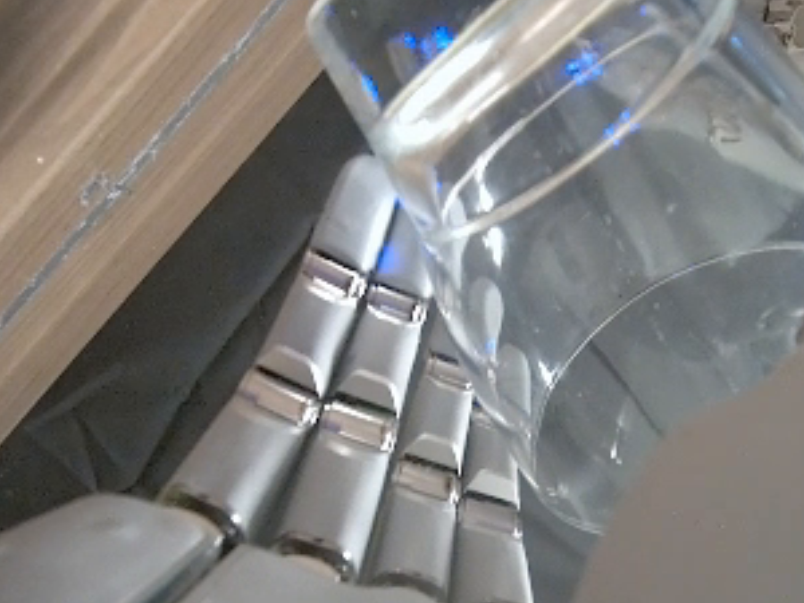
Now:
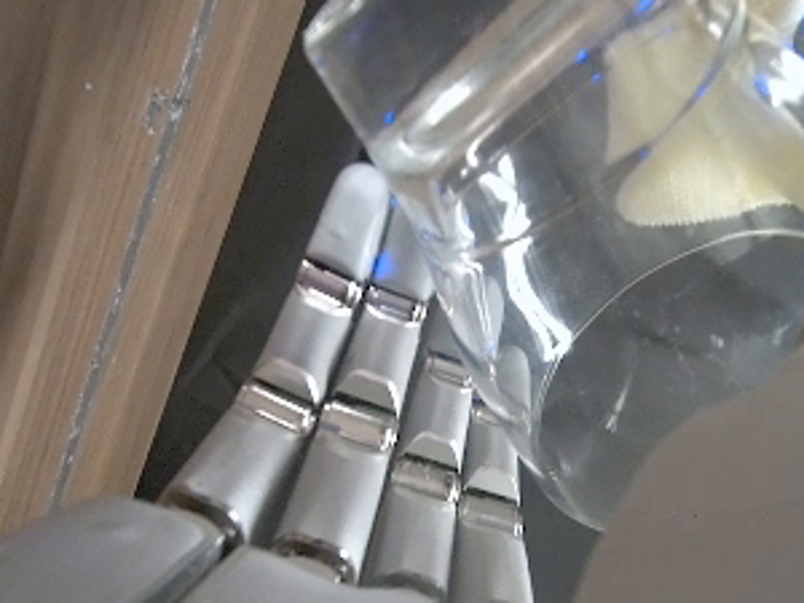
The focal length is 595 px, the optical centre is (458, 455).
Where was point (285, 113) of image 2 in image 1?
[225, 207]
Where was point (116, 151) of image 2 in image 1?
[44, 211]
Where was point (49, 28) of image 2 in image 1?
[22, 114]
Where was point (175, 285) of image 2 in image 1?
[58, 332]
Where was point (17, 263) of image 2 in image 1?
out of view
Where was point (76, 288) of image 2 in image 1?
out of view
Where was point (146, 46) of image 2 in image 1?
[105, 141]
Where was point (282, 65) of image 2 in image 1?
[231, 176]
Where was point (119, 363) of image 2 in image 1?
out of view
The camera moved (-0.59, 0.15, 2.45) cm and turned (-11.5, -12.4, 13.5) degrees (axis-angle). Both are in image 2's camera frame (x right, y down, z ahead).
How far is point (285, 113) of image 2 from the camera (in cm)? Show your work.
In image 1: (225, 207)
Lens distortion: small, but non-square pixels can throw off triangulation
Depth by eye ≈ 47.0 cm
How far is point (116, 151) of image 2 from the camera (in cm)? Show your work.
In image 1: (44, 211)
Lens distortion: small, but non-square pixels can throw off triangulation
Depth by eye ≈ 20.4 cm
